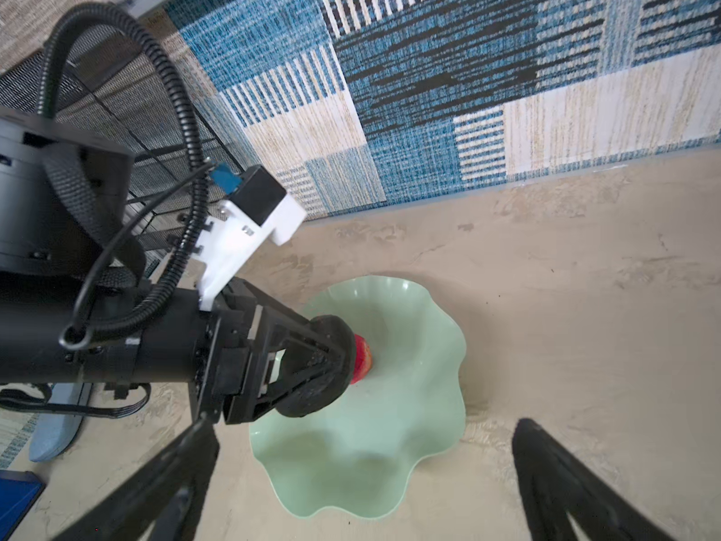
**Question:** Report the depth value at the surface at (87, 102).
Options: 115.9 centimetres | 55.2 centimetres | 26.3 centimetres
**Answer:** 55.2 centimetres

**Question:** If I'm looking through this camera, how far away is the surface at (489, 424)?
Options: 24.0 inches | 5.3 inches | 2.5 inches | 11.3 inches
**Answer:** 11.3 inches

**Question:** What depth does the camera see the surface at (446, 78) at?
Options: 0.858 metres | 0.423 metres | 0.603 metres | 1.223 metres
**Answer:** 0.423 metres

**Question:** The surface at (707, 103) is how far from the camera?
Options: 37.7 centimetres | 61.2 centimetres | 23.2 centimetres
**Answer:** 37.7 centimetres

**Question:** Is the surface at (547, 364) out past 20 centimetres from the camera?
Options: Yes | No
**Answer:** Yes

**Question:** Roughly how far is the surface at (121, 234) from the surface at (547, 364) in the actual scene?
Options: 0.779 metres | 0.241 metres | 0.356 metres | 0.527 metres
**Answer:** 0.356 metres

